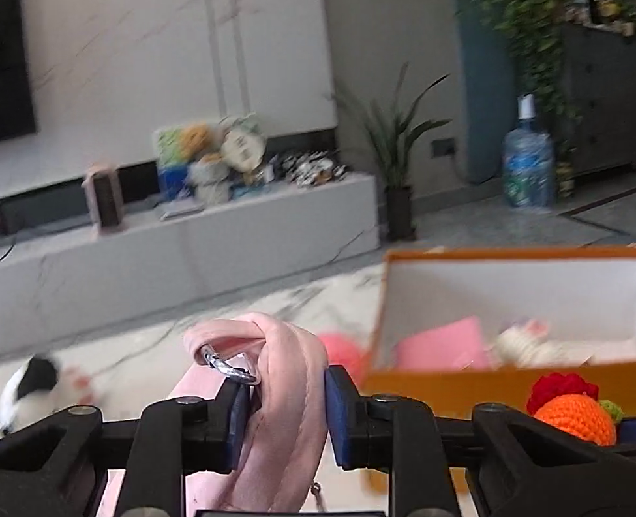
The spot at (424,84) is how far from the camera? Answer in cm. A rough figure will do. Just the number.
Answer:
220
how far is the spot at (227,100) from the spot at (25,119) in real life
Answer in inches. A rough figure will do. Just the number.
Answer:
30
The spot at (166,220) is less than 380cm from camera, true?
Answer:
yes
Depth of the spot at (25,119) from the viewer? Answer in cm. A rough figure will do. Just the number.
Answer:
137
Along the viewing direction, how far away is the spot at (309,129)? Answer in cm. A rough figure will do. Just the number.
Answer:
198
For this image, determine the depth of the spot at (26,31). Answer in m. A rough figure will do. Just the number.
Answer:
1.36
